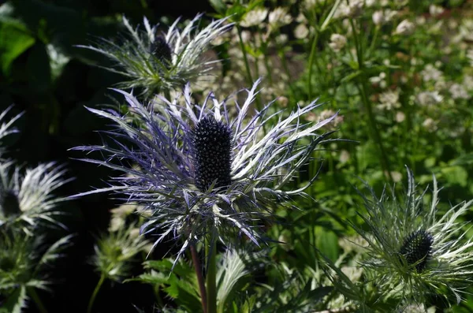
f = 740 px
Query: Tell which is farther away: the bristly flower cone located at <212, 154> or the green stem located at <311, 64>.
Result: the green stem
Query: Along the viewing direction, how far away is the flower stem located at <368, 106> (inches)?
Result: 21.2 inches
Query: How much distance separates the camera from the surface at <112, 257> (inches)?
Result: 20.8 inches
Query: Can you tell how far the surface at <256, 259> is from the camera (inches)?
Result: 17.5 inches
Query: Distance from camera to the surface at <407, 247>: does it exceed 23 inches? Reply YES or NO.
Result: NO
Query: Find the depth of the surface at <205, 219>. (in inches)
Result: 14.3 inches
